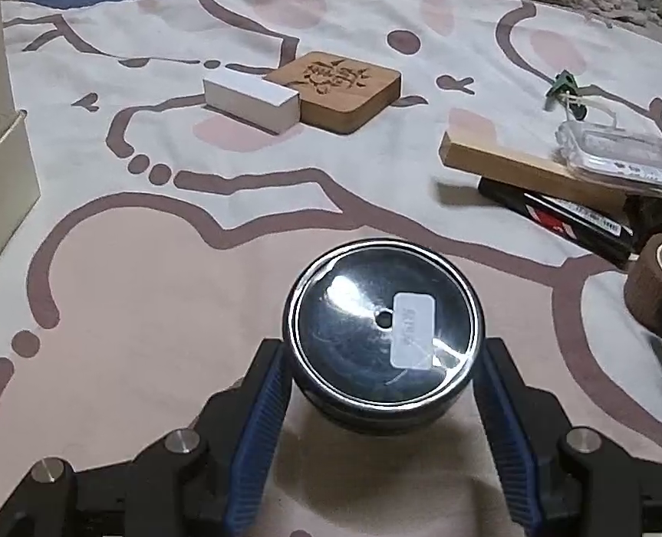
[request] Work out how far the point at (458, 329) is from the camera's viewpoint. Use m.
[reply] 0.106 m
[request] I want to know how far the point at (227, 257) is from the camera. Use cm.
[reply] 18.9 cm
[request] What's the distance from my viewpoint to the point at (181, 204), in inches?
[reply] 8.3 in
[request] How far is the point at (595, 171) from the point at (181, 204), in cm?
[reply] 19.4 cm
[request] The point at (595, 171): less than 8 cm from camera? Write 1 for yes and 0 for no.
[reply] 0
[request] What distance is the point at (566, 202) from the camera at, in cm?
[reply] 20.0 cm
